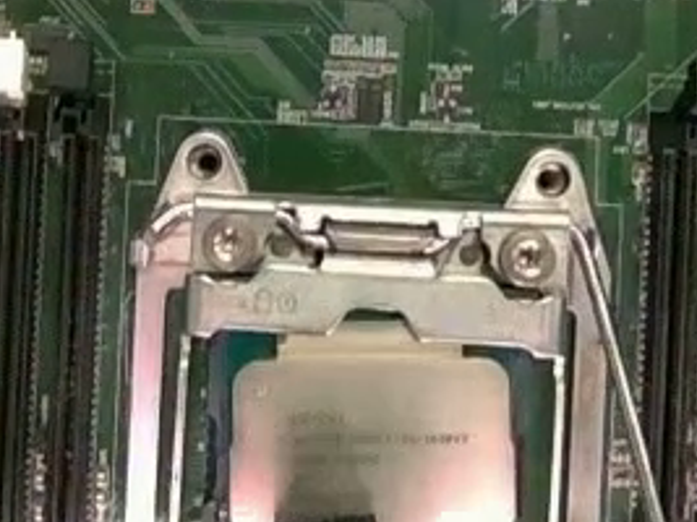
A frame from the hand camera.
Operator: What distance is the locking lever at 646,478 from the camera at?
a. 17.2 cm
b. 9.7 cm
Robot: a
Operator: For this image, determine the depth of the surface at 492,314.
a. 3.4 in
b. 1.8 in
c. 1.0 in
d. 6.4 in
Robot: d
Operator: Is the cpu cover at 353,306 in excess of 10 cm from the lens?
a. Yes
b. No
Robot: a
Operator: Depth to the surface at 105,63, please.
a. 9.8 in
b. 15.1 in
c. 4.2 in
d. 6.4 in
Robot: d
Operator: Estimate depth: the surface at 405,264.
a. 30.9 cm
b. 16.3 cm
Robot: b
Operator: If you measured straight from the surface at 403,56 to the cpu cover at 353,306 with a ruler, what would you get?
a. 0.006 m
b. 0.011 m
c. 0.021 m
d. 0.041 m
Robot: d
